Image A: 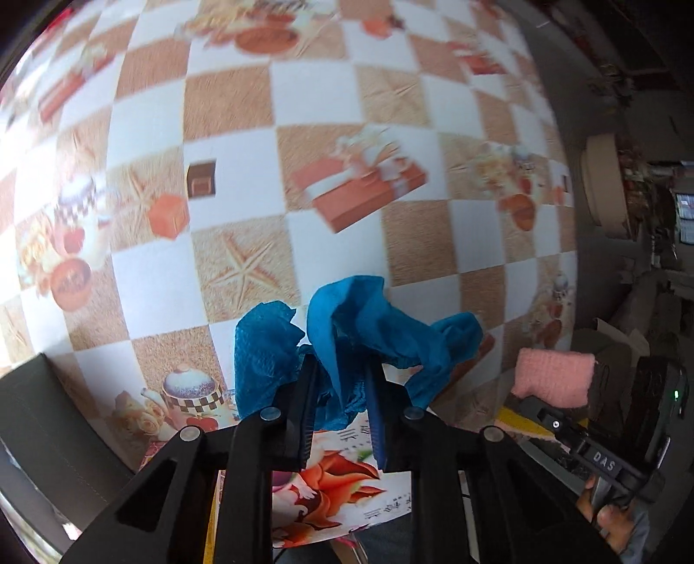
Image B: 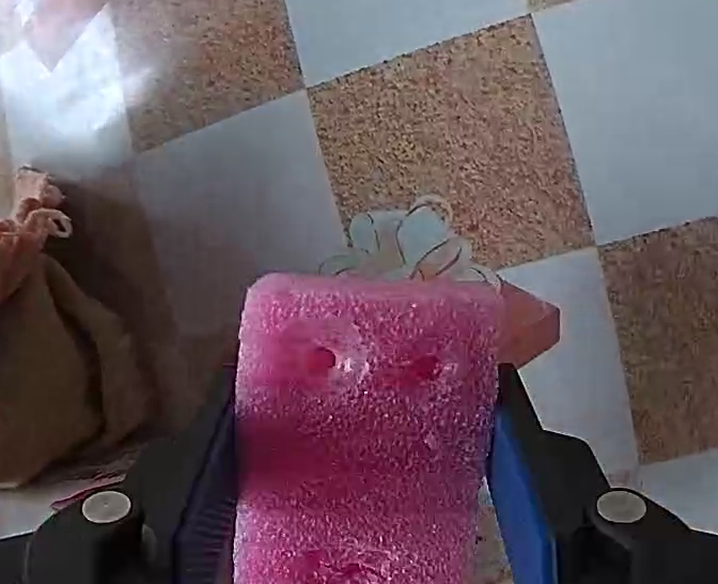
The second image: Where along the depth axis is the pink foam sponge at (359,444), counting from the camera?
I'd say 109 millimetres.
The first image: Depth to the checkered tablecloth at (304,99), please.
About 161 millimetres.
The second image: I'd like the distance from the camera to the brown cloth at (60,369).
180 millimetres or so.
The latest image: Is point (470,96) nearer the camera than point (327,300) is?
nope
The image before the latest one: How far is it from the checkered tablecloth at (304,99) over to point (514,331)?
About 316 millimetres, straight-line.
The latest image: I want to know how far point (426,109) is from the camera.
Somewhere near 168 millimetres.
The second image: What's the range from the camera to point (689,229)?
Somewhere near 150 millimetres.
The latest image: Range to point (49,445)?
Depth: 171 millimetres.
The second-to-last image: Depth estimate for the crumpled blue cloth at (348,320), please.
That's 103 millimetres.
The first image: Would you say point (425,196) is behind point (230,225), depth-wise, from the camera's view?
yep
